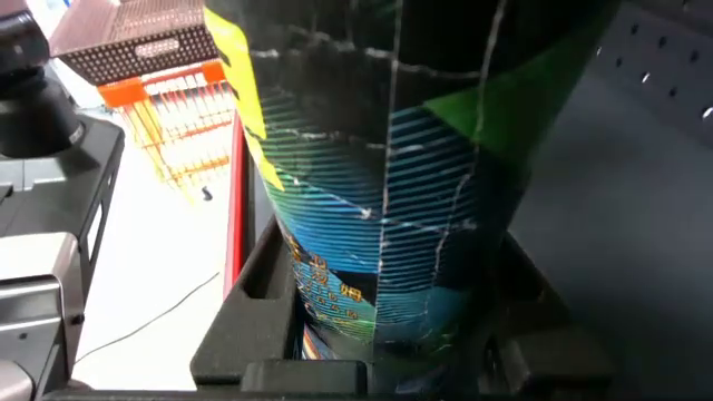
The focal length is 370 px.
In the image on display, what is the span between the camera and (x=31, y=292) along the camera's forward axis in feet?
1.042

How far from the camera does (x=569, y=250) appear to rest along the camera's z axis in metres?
0.196

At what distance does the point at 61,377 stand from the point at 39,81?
30.8cm

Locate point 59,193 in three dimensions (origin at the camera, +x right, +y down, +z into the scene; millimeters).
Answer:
(-326, -7, 396)

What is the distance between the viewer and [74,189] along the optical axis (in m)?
0.401

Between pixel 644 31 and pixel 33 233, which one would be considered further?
pixel 33 233

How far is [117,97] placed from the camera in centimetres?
67.5

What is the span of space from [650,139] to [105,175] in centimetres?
53.4

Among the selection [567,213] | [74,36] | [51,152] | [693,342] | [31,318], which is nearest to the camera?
[693,342]

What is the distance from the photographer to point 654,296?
6.87 inches

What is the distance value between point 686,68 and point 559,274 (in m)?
0.155

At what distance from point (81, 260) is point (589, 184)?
1.466 ft

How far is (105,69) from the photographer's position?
2.101 feet

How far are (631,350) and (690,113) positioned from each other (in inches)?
6.21

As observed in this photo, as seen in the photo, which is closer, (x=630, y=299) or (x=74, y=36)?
(x=630, y=299)

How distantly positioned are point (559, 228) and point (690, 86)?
4.78 inches

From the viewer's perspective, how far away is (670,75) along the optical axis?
0.228 m

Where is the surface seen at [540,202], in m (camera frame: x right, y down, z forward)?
(0.113, 0.001, 0.221)

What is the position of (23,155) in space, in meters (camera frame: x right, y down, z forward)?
(-0.368, -0.049, 0.399)

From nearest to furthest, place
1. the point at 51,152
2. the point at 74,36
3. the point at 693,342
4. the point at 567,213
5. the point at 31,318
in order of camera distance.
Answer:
1. the point at 693,342
2. the point at 567,213
3. the point at 31,318
4. the point at 51,152
5. the point at 74,36

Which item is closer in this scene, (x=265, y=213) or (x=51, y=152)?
(x=265, y=213)

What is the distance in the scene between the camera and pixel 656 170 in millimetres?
232

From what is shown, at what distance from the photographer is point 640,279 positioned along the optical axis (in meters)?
0.181
